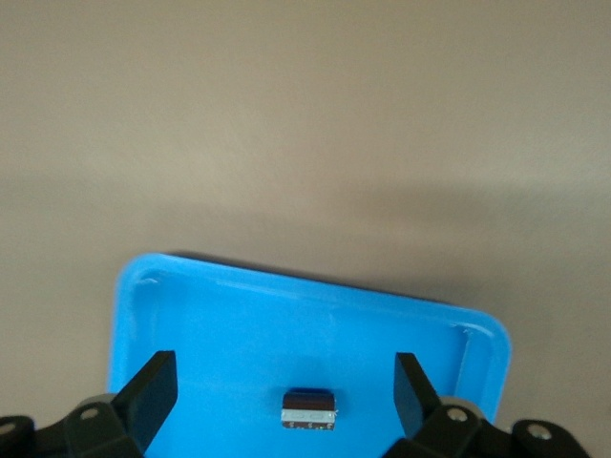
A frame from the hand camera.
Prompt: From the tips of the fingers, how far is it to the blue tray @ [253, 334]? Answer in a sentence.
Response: The gap between the jaw tips and the blue tray is about 7.0 inches.

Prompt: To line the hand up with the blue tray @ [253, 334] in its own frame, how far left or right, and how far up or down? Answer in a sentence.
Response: The in-plane displacement from the gripper axis to the blue tray @ [253, 334] amounts to 1.6 inches to the left and 1.8 inches down.

